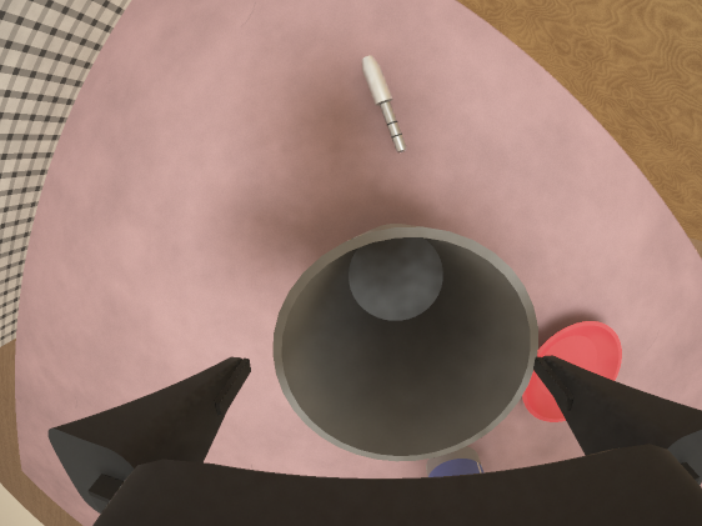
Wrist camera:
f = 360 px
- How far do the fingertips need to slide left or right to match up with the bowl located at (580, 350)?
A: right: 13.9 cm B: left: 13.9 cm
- A: right: 13.9 cm
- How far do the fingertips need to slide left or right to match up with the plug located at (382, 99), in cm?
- Left: 0.2 cm
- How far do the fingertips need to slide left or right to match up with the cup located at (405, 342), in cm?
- Right: 1.0 cm
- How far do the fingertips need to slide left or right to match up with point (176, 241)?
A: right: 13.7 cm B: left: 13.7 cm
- B: left: 13.7 cm
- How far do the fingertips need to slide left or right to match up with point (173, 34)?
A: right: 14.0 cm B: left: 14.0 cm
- B: left: 14.0 cm
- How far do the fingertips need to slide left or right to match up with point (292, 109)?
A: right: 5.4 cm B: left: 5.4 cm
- B: left: 5.4 cm
